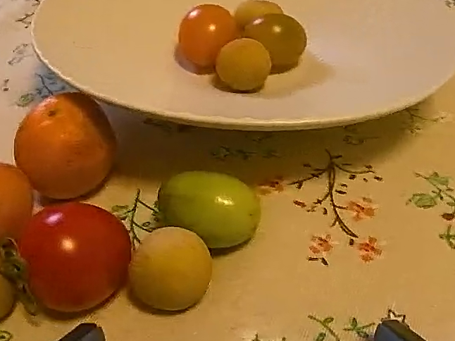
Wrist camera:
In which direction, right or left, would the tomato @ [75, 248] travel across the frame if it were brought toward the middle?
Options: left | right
right
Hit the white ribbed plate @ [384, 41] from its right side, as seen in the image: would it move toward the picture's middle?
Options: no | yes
yes
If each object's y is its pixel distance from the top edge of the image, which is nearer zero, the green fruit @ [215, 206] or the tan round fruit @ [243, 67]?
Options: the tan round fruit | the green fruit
the tan round fruit
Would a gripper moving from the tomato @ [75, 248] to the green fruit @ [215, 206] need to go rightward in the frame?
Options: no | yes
yes
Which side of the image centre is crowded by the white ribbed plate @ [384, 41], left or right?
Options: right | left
right
